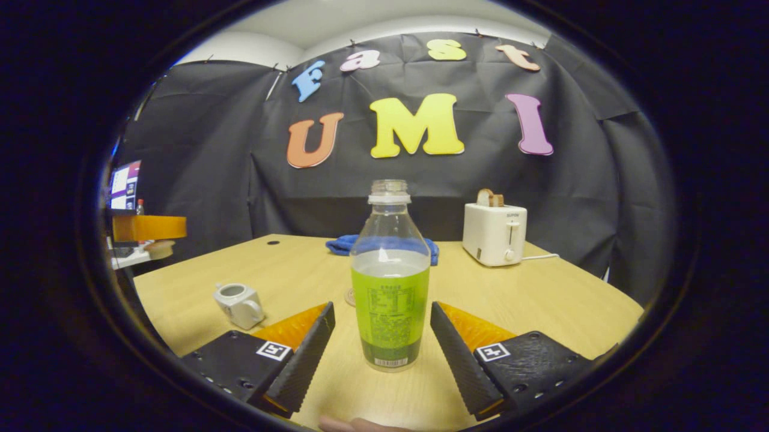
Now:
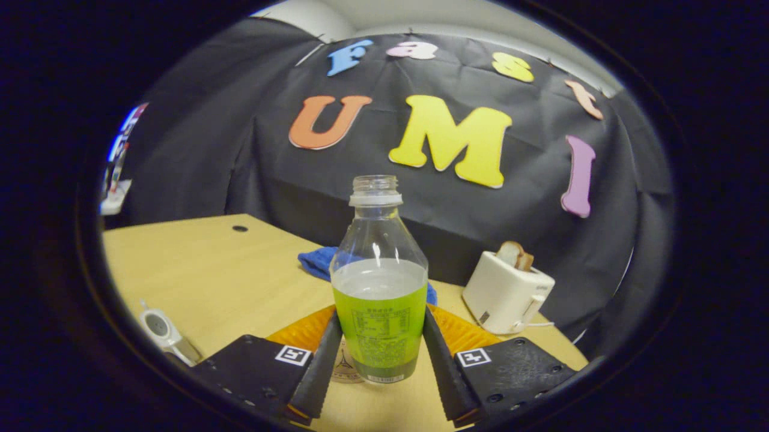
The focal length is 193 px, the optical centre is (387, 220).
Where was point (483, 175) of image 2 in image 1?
[446, 146]
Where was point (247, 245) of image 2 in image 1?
[282, 251]
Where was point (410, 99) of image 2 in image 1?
[372, 106]
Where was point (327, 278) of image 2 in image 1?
[349, 256]
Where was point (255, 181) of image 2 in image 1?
[271, 204]
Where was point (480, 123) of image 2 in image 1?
[431, 108]
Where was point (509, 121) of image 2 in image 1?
[454, 99]
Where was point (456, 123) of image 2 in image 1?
[413, 114]
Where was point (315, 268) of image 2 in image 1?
[340, 249]
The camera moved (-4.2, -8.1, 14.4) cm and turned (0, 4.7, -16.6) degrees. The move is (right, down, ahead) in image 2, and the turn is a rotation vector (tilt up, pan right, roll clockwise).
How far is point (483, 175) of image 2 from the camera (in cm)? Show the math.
Same point in image 1: (446, 146)
Lens distortion: too large to triangulate
Depth by eye ≈ 49.3 cm
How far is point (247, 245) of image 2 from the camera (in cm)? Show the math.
Same point in image 1: (282, 251)
Lens distortion: too large to triangulate
Depth by eye ≈ 43.6 cm
